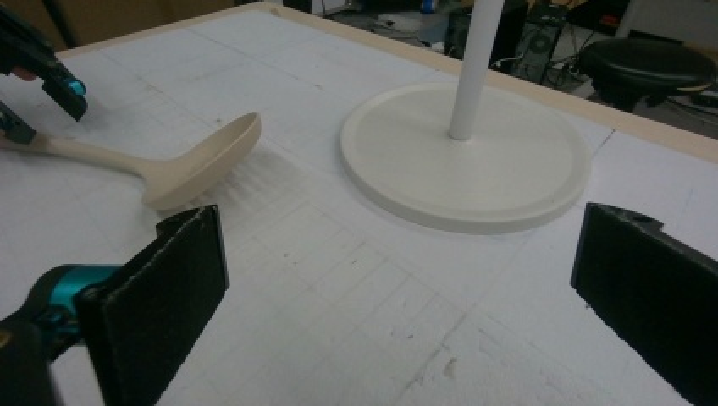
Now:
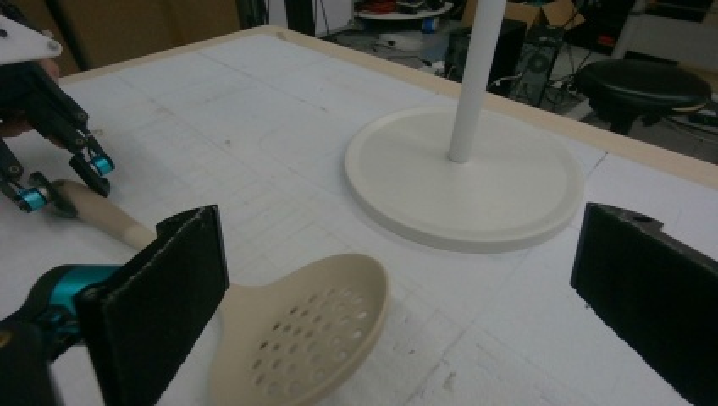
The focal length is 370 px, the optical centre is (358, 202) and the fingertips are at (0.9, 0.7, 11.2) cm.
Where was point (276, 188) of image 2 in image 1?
[269, 167]
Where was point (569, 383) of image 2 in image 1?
[576, 368]
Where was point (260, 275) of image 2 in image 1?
[251, 258]
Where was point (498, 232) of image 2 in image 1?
[501, 212]
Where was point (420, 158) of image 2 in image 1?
[420, 136]
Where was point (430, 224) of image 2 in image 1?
[431, 204]
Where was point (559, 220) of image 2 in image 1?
[565, 200]
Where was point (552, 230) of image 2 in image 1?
[558, 210]
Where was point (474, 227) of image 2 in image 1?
[477, 207]
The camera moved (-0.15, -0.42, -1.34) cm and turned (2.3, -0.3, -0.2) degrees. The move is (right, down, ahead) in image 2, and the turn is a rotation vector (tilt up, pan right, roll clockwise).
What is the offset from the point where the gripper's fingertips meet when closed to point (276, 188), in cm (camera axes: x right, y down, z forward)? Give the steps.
In image 1: (269, 167)
Lens distortion: small
Corrected for the turn = (269, 167) rotated by (-2.3, 0.3, 0.2) degrees = (271, 182)
Disparity in y = 182 - 188 = -6 px, too small to triangulate
Estimated depth ~ 32.3 cm
Right of the camera = (x - centre x) * depth / focal length = (276 - 358) * 32.3 / 370 = -7.2 cm
Down from the camera = (y - centre y) * depth / focal length = (188 - 202) * 32.3 / 370 = -1.2 cm
From the fingertips = (right, down, depth) - fingertips = (-7.2, -1.2, 32.3) - (0.9, 0.7, 11.2) = (-8.1, -1.9, 21.1) cm
Is that point where the fingertips would close? no
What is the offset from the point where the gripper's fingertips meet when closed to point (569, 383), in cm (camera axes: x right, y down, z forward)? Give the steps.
In image 1: (576, 368)
Lens distortion: small
Corrected for the turn = (576, 368) rotated by (-2.3, 0.3, 0.2) degrees = (582, 388)
Disparity in x = 582 - 569 = 13 px
Pixels from centre = 582 - 358 = 224 px
Depth = (focal length * move right - pixels from centre * move ahead) / disparity = (370 * (-0.15) - 224 * (-1.34)) / 13 = (-55.5 - (-300.16)) / 13 = 244.66 / 13 = 18.8 cm
Right of the camera ~ 10.9 cm
Down from the camera ~ 9.3 cm
From the fingertips = (right, down, depth) - fingertips = (10.9, 9.3, 18.8) - (0.9, 0.7, 11.2) = (10.0, 8.6, 7.6) cm
Is that point where the fingertips would close? no
